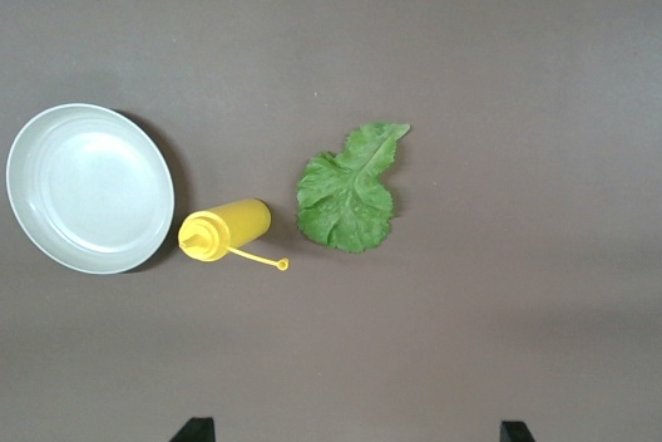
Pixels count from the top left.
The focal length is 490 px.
Q: Which way, left or right, should the plate seen at x=88, y=178 be dragged across the image to reach the yellow squeeze bottle seen at x=213, y=234?
A: right
Q: Does the plate seen at x=88, y=178 measure more than 44 cm in width?
A: no
